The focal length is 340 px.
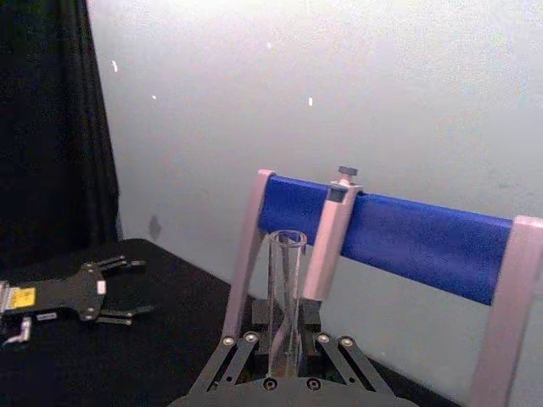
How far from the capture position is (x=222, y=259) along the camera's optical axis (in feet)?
2.31

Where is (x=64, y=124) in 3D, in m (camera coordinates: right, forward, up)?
(-0.569, 0.918, 0.221)

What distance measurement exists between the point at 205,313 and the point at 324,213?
0.36 meters

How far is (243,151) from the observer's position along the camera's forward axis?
597 millimetres

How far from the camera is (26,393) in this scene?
41.0cm

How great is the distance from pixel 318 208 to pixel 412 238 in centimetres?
10.6

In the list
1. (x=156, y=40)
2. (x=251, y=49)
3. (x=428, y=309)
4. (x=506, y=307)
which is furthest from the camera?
(x=156, y=40)

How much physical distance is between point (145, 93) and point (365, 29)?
55.5 centimetres

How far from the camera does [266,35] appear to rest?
51.2cm

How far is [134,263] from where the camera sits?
0.45m

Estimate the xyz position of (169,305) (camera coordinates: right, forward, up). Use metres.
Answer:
(-0.183, 0.607, -0.186)

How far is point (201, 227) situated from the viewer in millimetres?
737

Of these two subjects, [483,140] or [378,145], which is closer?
[483,140]

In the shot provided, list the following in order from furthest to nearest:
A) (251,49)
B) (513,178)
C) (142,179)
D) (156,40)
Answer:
(142,179) → (156,40) → (251,49) → (513,178)

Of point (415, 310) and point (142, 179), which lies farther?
point (142, 179)

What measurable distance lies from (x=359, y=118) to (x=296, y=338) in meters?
0.35

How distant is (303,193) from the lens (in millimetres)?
385

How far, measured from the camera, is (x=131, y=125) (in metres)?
0.85

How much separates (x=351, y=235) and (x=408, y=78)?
7.90 inches

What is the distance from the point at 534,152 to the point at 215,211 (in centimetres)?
52.7

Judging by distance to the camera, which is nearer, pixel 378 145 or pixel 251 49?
pixel 378 145

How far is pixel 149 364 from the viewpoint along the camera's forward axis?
0.46m

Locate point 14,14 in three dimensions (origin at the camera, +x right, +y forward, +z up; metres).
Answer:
(-0.612, 0.798, 0.455)
